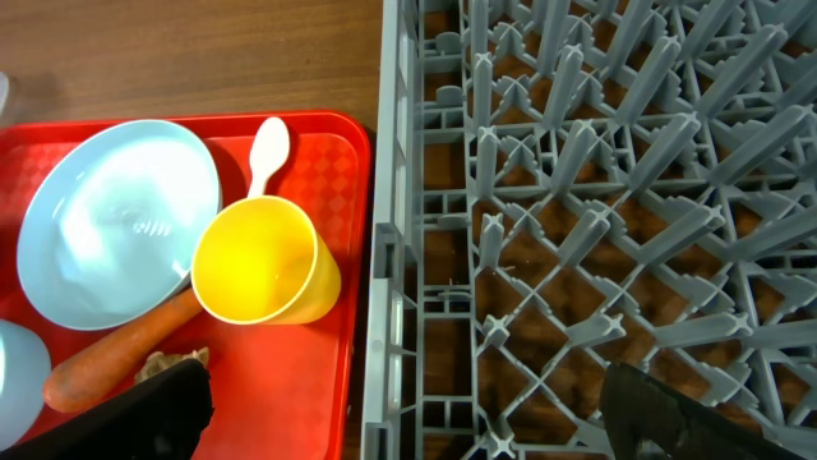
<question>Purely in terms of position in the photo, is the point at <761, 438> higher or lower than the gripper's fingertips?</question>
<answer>In the photo, the point at <761, 438> appears lower than the gripper's fingertips.</answer>
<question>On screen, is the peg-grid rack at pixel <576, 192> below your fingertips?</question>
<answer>No.</answer>
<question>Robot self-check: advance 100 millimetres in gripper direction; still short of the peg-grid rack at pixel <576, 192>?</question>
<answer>yes</answer>
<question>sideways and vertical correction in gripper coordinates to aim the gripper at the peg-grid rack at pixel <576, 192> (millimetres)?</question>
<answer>Shift 120 millimetres to the right and 27 millimetres down.</answer>
